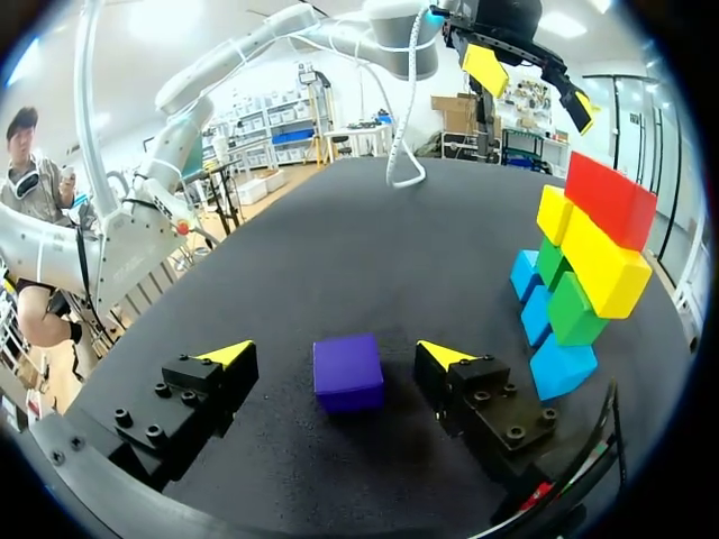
larger camera distance the spot at (208, 428) or the purple cube at (347, 373):
The purple cube at (347, 373)
Euclidean the purple cube at (347, 373)–the spot at (348, 66):
464.2 cm
camera-to-spot at (358, 206) distance:
32.4 cm
closer to viewer the spot at (251, 94) vs the spot at (348, 66):
The spot at (348, 66)
the spot at (251, 94) to the spot at (446, 372) straight line:
543.8 cm
front-most of the spot at (446, 372), the spot at (197, 168):
The spot at (446, 372)
sensor-to-spot at (294, 143) distance:
416.1 cm
